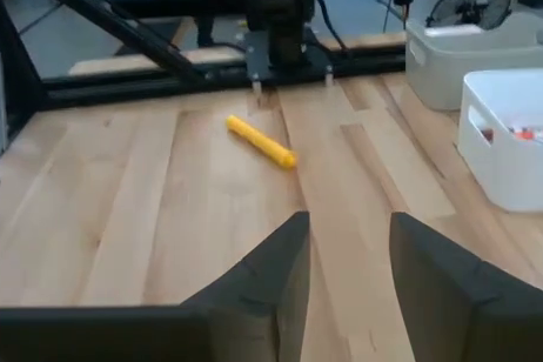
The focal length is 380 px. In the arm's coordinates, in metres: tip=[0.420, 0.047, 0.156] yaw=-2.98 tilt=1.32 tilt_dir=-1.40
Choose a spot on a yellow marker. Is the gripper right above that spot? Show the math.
Yellow marker: at (262, 141)
Where the gripper would land: below the picture
Offset right in the picture ≈ -0.077 m
Offset up in the picture ≈ 0.282 m
Picture right, in the arm's axes = (cos(yaw), sin(yaw)) = (cos(-2.98), sin(-2.98)) = (-0.987, -0.161)
Picture up, in the arm's axes = (-sin(yaw), cos(yaw)) = (0.161, -0.987)
Move = offset right × picture right + offset up × picture up = -0.077 × (-0.987, -0.161) + 0.282 × (0.161, -0.987) = (0.121, -0.266) m
New position = tip + move = (0.420, 0.047) + (0.121, -0.266) = (0.541, -0.219) m
Length of the move = √(0.121² + (-0.266)²) = 0.292 m
Lined up (within 0.02 m)? 0.292 ≥ 0.02, so no
